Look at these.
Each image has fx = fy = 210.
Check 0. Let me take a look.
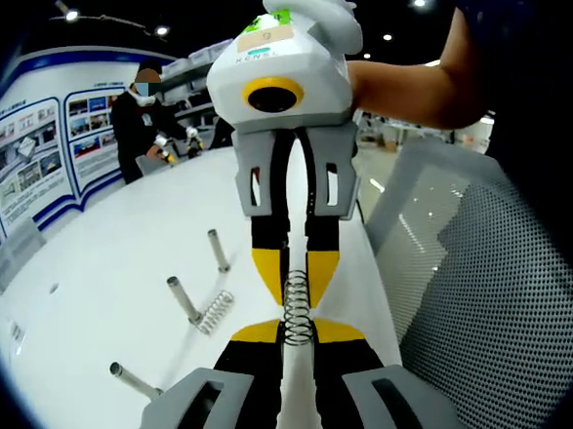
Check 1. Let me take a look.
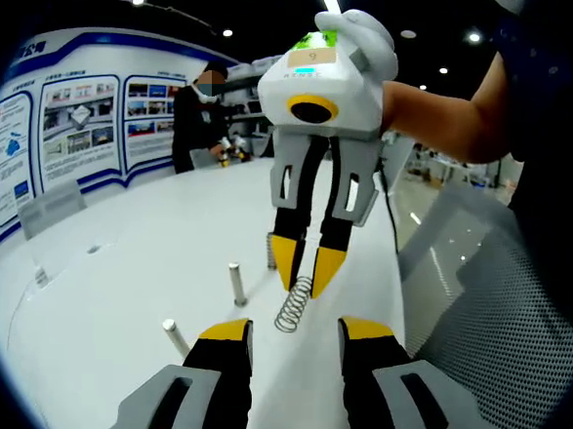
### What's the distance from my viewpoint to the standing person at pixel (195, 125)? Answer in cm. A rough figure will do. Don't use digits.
one hundred twenty-seven centimetres

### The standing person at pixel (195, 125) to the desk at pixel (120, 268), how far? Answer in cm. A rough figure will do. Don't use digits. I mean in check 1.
one hundred twenty-seven centimetres

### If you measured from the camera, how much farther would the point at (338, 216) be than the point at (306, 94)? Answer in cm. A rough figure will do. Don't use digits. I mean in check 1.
five centimetres

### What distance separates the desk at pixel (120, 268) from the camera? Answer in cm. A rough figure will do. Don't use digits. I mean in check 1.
twenty-eight centimetres

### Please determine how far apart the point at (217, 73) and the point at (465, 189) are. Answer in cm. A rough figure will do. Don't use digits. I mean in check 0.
twenty-six centimetres

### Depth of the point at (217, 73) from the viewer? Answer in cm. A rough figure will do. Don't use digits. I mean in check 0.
seven centimetres

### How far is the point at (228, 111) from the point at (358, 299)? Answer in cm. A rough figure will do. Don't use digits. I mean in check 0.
twenty centimetres

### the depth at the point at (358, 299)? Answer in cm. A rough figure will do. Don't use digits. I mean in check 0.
nineteen centimetres

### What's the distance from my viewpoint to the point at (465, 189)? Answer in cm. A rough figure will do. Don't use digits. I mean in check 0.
seventeen centimetres

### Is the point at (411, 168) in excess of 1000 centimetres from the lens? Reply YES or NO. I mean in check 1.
NO

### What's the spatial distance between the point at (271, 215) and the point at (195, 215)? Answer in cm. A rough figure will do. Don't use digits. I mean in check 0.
thirty-five centimetres

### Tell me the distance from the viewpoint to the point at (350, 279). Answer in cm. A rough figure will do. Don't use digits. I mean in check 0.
twenty-two centimetres

